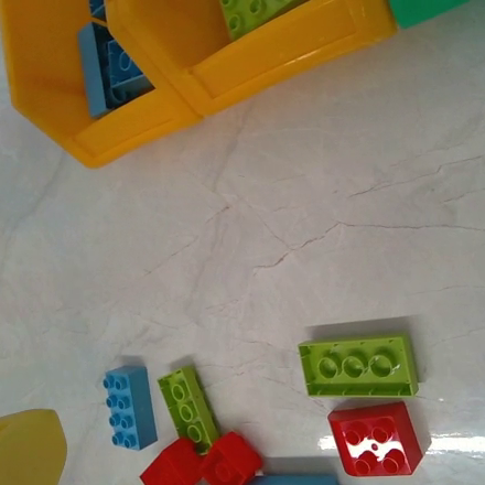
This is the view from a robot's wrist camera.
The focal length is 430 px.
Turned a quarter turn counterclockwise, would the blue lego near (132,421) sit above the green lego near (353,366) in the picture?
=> No
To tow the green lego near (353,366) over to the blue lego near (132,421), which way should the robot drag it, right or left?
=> Left
